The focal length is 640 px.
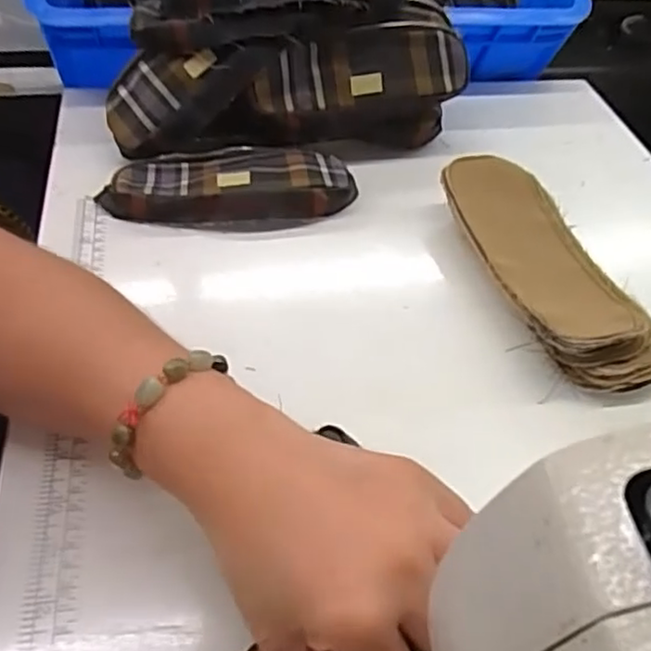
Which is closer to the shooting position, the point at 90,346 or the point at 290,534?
the point at 290,534

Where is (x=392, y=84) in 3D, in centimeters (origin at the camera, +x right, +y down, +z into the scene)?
(5.5, -19.8, 52.7)

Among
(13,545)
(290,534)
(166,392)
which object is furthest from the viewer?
(13,545)

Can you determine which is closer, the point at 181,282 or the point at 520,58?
the point at 181,282

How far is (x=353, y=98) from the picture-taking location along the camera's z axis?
1.707 ft

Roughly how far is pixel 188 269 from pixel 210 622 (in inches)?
9.88

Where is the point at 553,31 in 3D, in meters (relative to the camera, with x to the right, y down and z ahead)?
(0.224, -0.289, 0.630)

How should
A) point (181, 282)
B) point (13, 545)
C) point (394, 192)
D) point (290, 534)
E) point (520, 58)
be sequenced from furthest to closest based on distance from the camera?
point (520, 58) → point (394, 192) → point (181, 282) → point (13, 545) → point (290, 534)

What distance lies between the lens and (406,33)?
20.53 inches

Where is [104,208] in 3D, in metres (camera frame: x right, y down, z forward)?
(-0.167, -0.089, 0.485)

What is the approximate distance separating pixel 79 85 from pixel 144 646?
50.0 centimetres

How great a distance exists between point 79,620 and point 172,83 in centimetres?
38.9

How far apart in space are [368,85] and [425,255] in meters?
0.150

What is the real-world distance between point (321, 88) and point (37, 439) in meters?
0.341

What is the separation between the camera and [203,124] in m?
0.509

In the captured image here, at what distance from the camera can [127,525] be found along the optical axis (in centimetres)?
32.2

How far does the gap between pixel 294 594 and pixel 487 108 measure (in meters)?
0.535

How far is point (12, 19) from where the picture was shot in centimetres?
73.0

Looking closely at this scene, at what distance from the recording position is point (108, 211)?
0.485m

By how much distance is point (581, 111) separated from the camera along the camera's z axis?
2.086 ft

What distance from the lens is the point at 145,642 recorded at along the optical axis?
289 mm

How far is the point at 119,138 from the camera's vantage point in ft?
1.677
